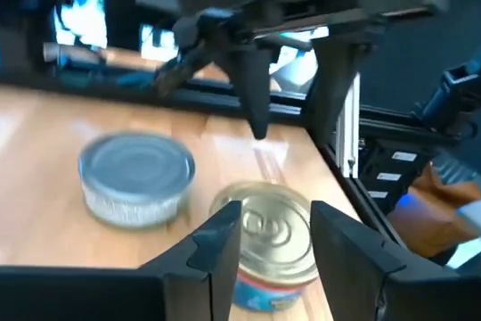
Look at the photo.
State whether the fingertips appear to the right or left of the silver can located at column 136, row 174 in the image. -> right
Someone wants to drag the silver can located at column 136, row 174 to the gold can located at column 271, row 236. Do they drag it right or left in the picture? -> right
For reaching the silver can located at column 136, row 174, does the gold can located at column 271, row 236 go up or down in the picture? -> up
